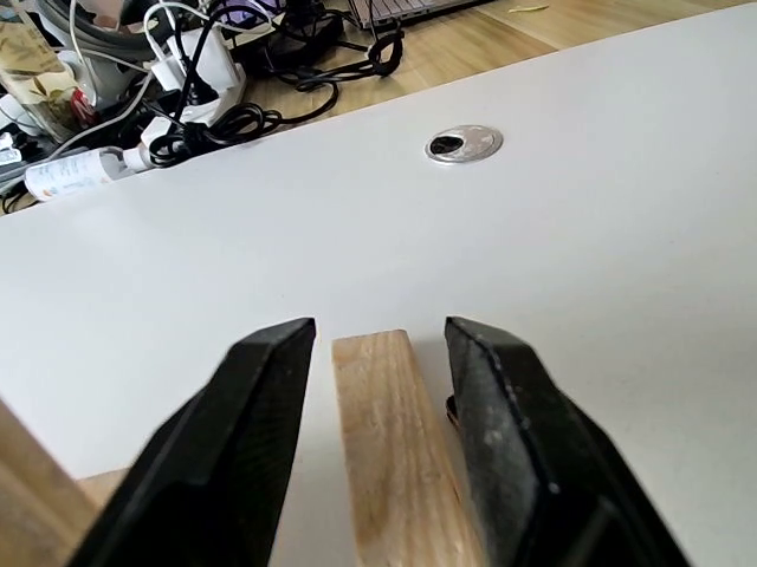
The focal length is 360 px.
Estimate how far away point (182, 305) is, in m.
0.230
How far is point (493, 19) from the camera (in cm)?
53.1
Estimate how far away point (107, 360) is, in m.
0.210
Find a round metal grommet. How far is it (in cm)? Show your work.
Position in the image: (461, 144)
Edges: (427, 144), (500, 144)
Size in the image = 500 - 427 = 73 px
True size ≈ 5.9 cm
Distance = focal length * true size / size in the image = 360 * 5.9 / 73 = 29.1 cm
